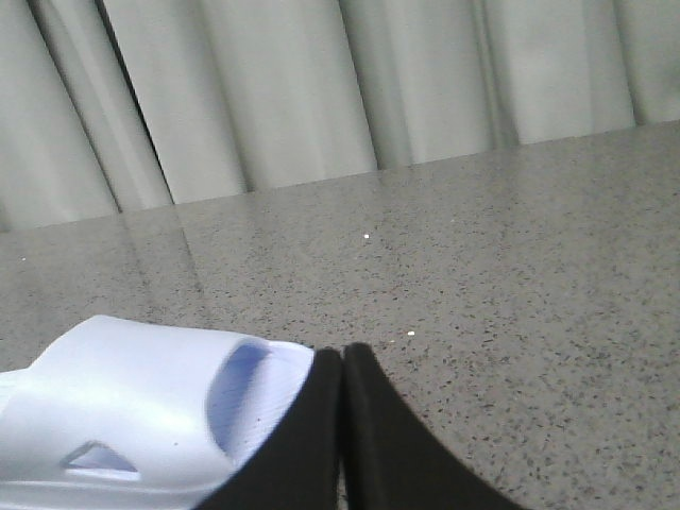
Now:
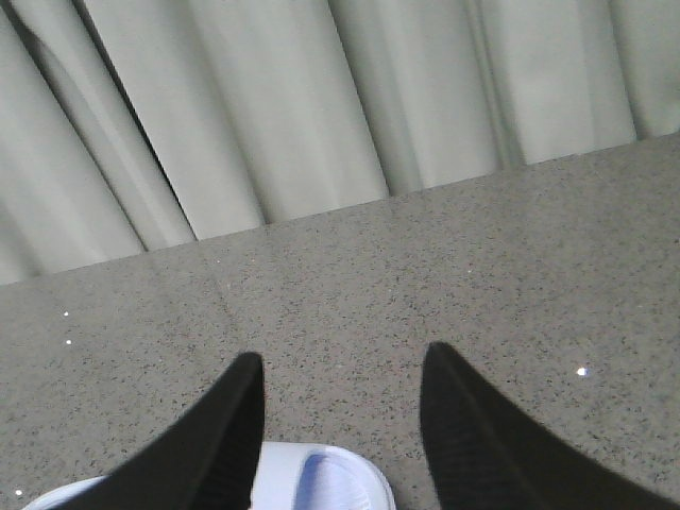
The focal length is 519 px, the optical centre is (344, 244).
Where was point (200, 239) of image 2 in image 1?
[177, 203]
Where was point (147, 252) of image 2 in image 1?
[120, 213]
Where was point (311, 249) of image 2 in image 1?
[290, 209]
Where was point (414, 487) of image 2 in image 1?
hidden
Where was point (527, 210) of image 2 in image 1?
[518, 178]
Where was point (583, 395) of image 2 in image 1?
[566, 315]
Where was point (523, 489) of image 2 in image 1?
on the gripper
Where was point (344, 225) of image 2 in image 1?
[328, 192]
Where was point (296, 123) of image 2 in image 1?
[288, 87]
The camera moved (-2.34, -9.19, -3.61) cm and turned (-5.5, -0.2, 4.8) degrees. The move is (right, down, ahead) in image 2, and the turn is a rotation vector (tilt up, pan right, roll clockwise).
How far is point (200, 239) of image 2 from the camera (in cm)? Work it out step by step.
In image 1: (177, 203)
Lens distortion: small
Corrected for the turn = (177, 203) rotated by (5.5, 0.2, -4.8) degrees = (172, 167)
Shift in y = 167 − 239 = -72 px
Pixels from centre = 167 − 244 = -77 px
Depth = (focal length × move down − pixels from centre × move ahead) / shift = (519 × (-9.19) − (-77) × (-3.61)) / (-72) = (-4769.61 − 277.97) / (-72) = -5047.58 / (-72) = 70.1 cm
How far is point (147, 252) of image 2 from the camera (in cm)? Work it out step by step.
In image 1: (120, 213)
Lens distortion: small
Corrected for the turn = (120, 213) rotated by (5.5, 0.2, -4.8) degrees = (116, 182)
Shift in y = 182 − 252 = -70 px
Pixels from centre = 182 − 244 = -62 px
Depth = (focal length × move down − pixels from centre × move ahead) / shift = (519 × (-9.19) − (-62) × (-3.61)) / (-70) = (-4769.61 − 223.82) / (-70) = -4993.43 / (-70) = 71.3 cm
